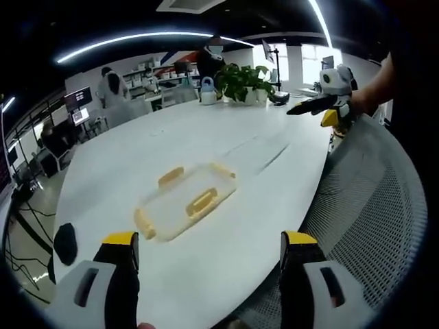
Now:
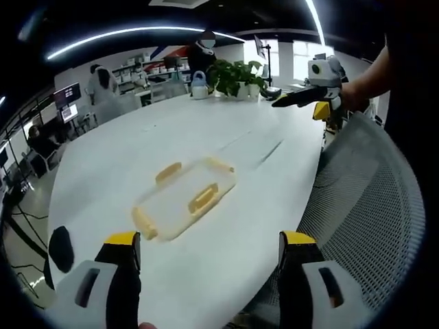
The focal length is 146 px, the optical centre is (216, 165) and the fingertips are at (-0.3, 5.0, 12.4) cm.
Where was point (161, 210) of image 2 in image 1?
[161, 212]
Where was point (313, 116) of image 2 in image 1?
[321, 123]
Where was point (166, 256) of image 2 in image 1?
[163, 255]
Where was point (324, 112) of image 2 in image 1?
[332, 119]
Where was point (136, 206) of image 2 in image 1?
[139, 208]
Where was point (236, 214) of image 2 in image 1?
[235, 218]
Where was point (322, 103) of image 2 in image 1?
[330, 111]
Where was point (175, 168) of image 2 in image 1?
[178, 173]
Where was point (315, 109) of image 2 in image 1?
[324, 116]
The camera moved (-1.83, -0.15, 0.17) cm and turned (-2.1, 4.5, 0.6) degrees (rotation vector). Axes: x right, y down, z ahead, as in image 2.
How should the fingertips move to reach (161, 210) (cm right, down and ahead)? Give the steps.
Same point in image 1: (161, 212)
Lens distortion: small
Corrected for the turn = (161, 212) rotated by (2.1, -4.5, -0.6) degrees = (149, 208)
Parallax in x = 149 - 161 = -12 px
Pixels from centre = 149 - 216 = -67 px
Depth = (focal length * move right - pixels from centre * move ahead) / parallax = (146 * (-1.83) - (-67) * 0.17) / (-12) = (-267.18 - (-11.39)) / (-12) = -255.79 / (-12) = 21.3 cm
Right of the camera: about -8.7 cm
Down from the camera: about 7.2 cm
From the fingertips = (right, down, depth) - fingertips = (-8.7, 7.2, 21.3) - (-0.3, 5.0, 12.4) = (-8.4, 2.2, 8.9) cm
Between the fingers? no
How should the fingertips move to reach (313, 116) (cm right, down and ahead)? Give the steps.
Same point in image 1: (321, 123)
Lens distortion: too large to triangulate
Depth by eye: about 19.2 cm
Right of the camera: about 16.3 cm
Down from the camera: about -8.3 cm
From the fingertips = (right, down, depth) - fingertips = (16.3, -8.3, 19.2) - (-0.3, 5.0, 12.4) = (16.6, -13.3, 6.8) cm
Between the fingers? no
